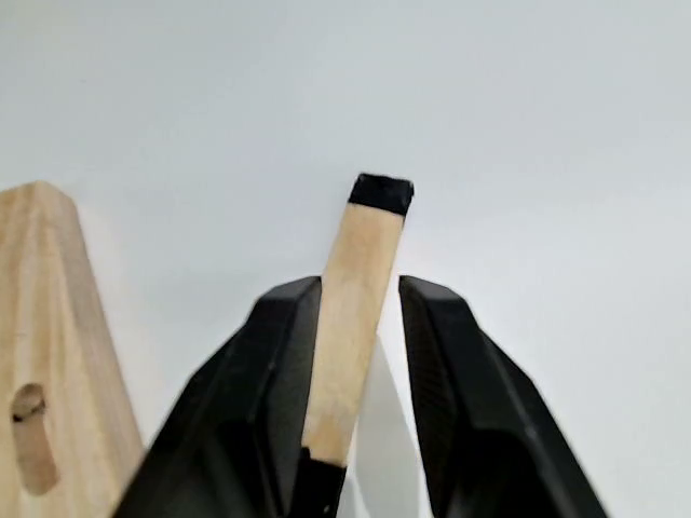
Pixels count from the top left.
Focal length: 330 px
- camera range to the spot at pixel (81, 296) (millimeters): 135
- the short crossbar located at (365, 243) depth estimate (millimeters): 141
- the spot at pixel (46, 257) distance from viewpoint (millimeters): 137
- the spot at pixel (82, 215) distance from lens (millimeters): 160
